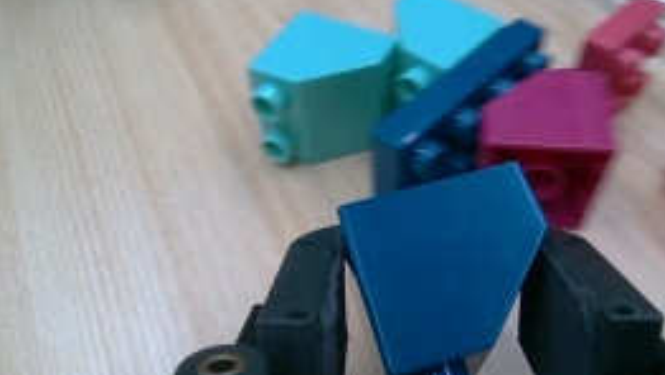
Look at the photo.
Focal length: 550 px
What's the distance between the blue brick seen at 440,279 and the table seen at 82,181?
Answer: 12.6 centimetres
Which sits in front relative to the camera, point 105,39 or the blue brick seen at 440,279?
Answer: the blue brick seen at 440,279
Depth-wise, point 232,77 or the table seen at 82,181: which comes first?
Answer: the table seen at 82,181
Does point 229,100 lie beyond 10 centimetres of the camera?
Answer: yes
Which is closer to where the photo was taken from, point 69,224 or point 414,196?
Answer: point 414,196
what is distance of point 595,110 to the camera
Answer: 13.1 centimetres
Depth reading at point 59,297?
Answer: 14.5 centimetres
